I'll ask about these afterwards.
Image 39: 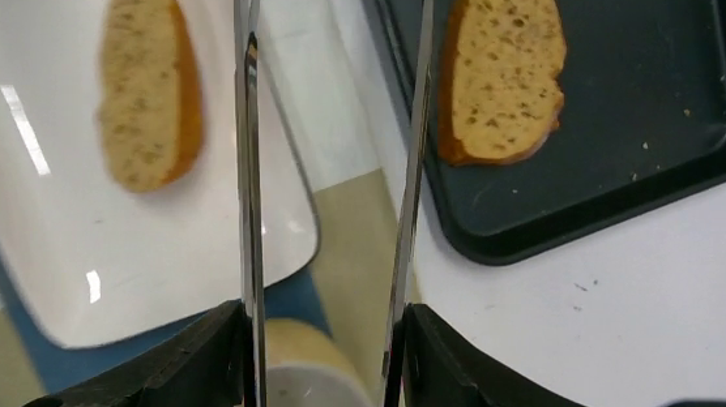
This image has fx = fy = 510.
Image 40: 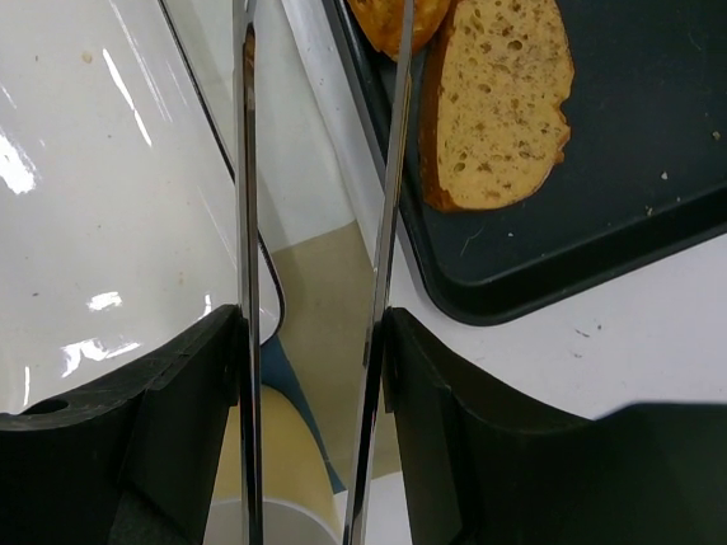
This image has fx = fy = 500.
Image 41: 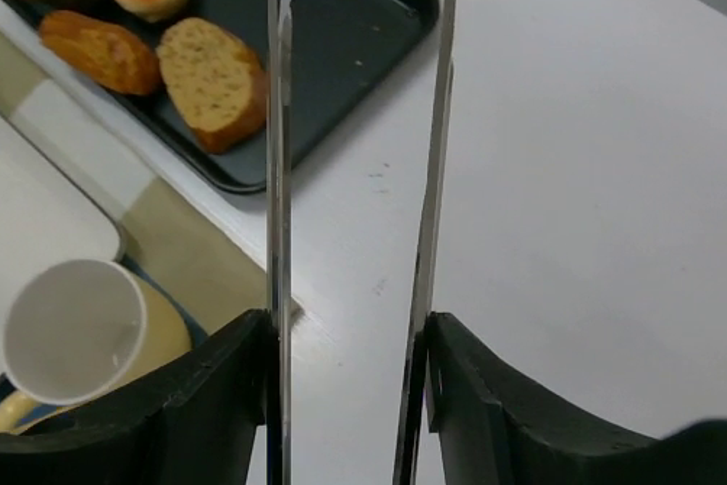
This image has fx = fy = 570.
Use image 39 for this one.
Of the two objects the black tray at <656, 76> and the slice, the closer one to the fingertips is the slice.
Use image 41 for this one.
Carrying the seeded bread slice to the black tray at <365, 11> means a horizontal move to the right in the frame.
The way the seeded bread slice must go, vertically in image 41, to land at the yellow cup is down.
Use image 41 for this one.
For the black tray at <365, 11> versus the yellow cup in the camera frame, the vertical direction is up.
